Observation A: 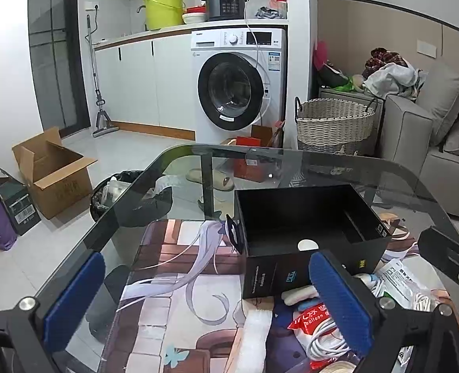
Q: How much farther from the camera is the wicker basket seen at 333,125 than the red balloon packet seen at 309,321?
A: About 85.1 centimeters.
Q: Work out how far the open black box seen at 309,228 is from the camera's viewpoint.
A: About 35.4 centimeters.
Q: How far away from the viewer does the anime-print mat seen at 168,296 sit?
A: About 25.6 centimeters.
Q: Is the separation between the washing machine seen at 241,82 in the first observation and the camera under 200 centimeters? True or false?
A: True.
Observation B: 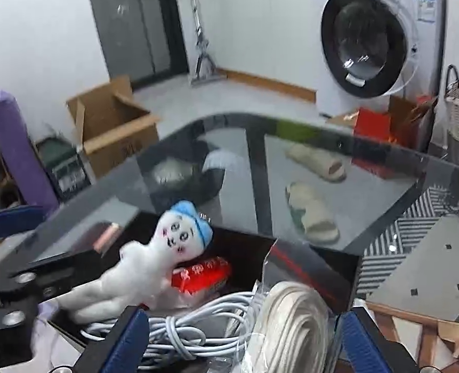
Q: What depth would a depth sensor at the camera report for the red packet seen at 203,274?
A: About 20.3 centimeters.
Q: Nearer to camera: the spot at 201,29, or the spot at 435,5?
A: The spot at 435,5.
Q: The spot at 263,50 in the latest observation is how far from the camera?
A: About 184.5 centimeters.
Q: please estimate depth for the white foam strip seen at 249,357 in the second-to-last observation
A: About 16.7 centimeters.
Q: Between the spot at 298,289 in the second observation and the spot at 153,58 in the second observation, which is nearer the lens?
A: The spot at 298,289 in the second observation.
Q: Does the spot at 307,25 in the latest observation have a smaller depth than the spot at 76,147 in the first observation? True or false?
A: True.
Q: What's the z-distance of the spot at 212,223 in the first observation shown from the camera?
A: About 37.3 centimeters.
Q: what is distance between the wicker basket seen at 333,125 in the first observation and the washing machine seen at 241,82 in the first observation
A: About 61.9 centimeters.
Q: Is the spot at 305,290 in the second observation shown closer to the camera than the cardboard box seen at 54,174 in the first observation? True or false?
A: True.
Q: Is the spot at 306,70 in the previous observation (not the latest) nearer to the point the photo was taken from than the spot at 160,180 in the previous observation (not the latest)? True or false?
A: False.
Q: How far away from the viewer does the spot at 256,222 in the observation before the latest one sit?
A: About 34.3 centimeters.
